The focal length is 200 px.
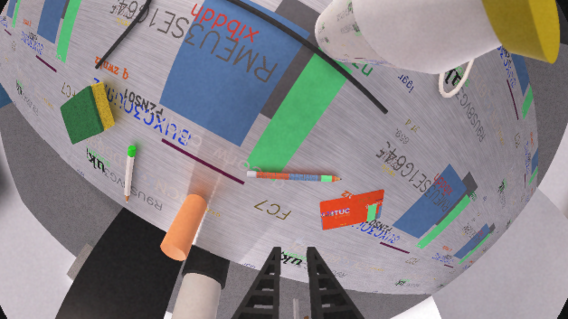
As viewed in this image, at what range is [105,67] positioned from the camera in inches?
5.67

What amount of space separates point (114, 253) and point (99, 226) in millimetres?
1120

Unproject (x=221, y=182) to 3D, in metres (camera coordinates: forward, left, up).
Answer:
(0.219, 0.072, -0.027)

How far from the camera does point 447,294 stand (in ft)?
1.52

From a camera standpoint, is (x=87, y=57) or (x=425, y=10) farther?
(x=87, y=57)

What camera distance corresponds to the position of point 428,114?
0.589 ft

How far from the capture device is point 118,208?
47.76 inches

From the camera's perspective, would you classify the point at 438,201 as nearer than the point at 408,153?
No

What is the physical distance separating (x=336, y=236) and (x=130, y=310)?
1.19 meters

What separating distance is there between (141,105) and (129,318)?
3.873 feet

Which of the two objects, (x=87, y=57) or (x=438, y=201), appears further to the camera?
(x=438, y=201)

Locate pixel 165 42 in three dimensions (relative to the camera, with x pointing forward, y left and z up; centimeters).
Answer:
(14.3, 11.4, 11.2)

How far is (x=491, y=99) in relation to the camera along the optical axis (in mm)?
162

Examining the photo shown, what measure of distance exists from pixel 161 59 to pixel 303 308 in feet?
9.35

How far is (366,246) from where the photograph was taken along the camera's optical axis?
0.28 metres

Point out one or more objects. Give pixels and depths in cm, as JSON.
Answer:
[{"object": "sponge", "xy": [87, 113], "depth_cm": 14.2}, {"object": "cylinder", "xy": [184, 228], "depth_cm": 17.9}, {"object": "pencil", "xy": [291, 176], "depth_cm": 20.7}, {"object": "card", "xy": [351, 210], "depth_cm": 24.1}, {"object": "bottle", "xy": [437, 30], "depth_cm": 3.5}]

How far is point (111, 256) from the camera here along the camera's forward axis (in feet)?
2.49

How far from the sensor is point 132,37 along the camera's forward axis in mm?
134
